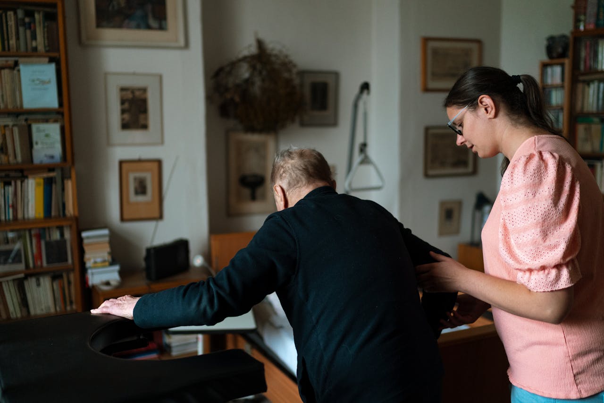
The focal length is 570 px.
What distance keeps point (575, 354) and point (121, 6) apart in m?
3.56

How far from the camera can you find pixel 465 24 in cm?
482

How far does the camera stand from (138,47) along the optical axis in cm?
391

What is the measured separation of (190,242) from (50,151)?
1.15m

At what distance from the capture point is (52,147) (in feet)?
11.6

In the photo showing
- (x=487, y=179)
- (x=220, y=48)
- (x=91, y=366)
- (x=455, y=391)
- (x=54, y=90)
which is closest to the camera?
(x=91, y=366)

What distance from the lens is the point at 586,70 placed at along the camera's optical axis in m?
4.25

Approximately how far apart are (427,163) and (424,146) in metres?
0.15

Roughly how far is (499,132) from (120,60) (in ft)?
10.3

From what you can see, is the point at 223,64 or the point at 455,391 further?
the point at 223,64

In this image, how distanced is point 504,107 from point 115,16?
125 inches

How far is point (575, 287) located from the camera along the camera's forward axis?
4.34 ft

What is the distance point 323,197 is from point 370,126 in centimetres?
362

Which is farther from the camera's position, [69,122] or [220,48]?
[220,48]

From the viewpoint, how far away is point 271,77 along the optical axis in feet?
14.2

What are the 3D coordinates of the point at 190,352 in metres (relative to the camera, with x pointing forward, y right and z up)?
(3.79, -0.74, -1.01)

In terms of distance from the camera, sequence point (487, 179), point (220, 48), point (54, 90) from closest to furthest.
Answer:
point (54, 90), point (220, 48), point (487, 179)

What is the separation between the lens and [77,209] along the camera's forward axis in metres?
3.70

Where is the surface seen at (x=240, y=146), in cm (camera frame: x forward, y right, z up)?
(449, -48, 43)

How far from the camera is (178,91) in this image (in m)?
4.04

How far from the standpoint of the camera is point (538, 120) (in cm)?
139

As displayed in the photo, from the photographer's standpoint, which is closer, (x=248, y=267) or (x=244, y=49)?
(x=248, y=267)

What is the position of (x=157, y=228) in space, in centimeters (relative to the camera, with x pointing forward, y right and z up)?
(411, -105, -20)
